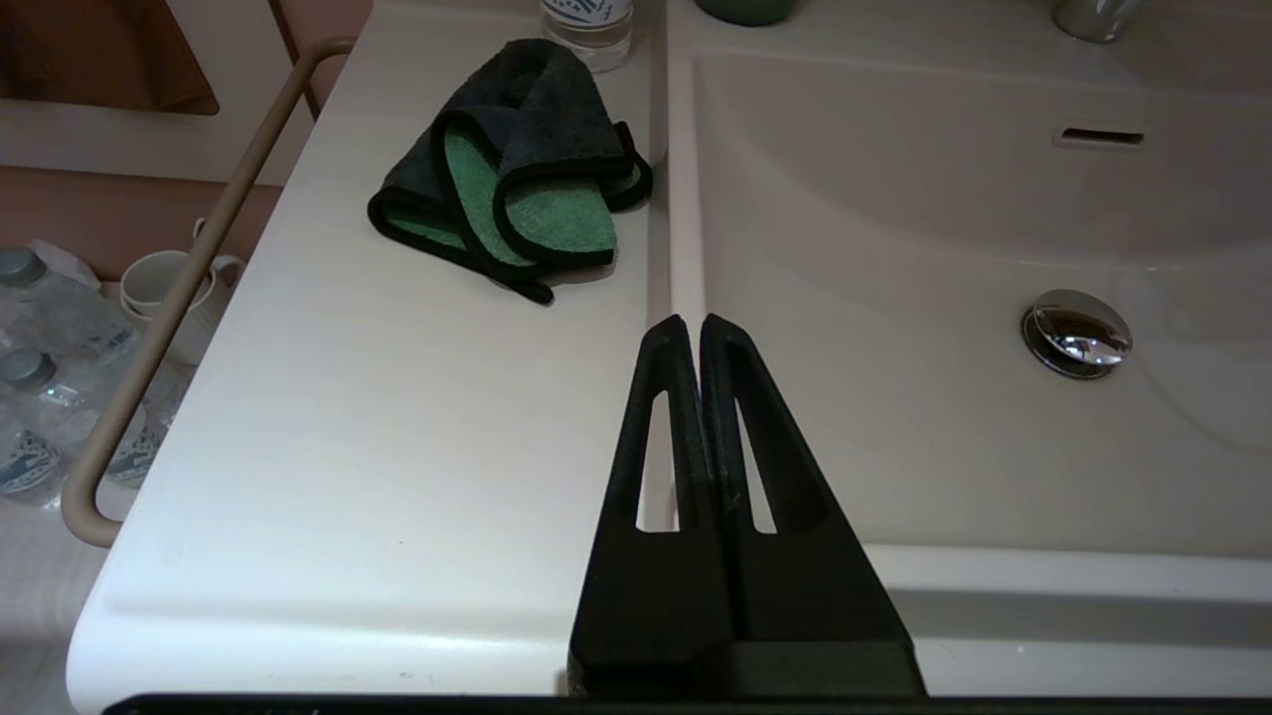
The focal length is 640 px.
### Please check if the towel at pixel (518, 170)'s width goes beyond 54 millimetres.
yes

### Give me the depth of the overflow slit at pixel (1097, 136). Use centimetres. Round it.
44 centimetres

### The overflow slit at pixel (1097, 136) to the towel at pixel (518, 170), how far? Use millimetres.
403 millimetres

